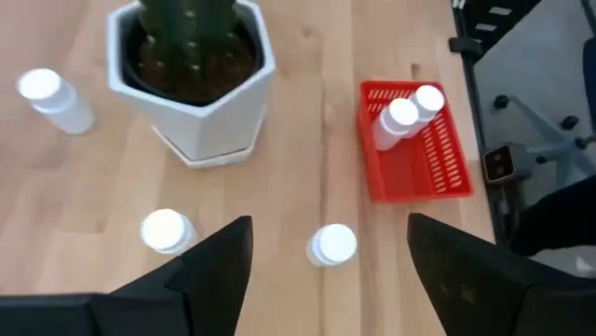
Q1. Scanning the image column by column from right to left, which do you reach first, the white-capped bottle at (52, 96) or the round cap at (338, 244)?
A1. the round cap

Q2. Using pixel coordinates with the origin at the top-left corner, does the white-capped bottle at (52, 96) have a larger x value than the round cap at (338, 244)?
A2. no

